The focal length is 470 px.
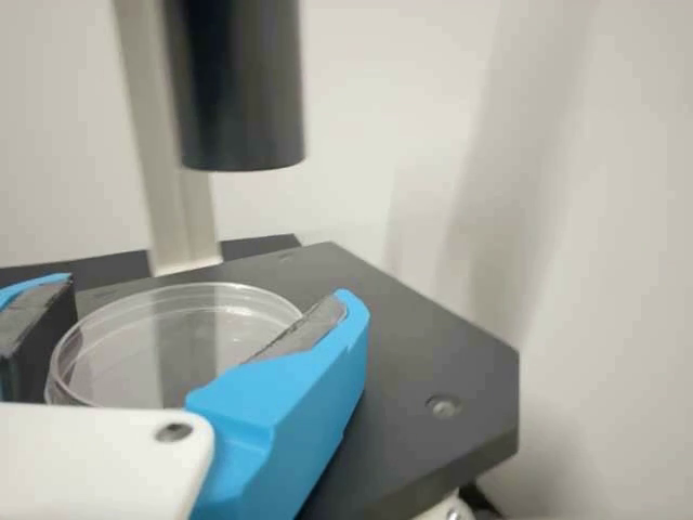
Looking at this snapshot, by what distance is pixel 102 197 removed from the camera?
2.343 ft

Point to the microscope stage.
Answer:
(413, 358)

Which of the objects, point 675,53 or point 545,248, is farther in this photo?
point 545,248

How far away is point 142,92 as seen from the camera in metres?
0.260

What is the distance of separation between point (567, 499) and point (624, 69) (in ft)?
1.041

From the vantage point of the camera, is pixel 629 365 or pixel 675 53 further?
pixel 629 365

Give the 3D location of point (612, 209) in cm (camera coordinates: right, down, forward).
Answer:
(16.4, -3.0, 29.4)

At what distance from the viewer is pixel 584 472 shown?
14.11 inches

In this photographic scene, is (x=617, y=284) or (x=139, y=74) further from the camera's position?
(x=617, y=284)

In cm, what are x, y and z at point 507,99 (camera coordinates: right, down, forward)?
(11.7, -11.7, 34.9)

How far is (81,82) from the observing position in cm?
62.9

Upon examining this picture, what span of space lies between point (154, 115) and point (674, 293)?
312mm

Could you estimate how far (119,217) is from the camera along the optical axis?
2.395ft

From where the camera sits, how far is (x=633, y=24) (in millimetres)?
257

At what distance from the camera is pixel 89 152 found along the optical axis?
67.3 cm

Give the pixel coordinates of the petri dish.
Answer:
[161, 335]

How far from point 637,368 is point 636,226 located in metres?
0.092

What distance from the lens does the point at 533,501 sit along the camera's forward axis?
0.411 m

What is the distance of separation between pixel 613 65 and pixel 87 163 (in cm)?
66.3
